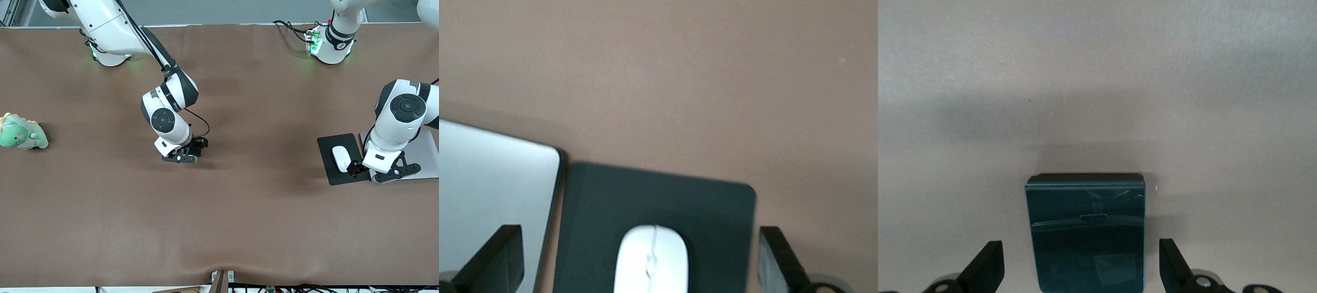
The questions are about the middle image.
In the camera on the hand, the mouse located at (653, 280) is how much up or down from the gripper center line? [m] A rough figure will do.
down: 0.10
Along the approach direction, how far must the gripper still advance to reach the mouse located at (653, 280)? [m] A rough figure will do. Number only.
0.14
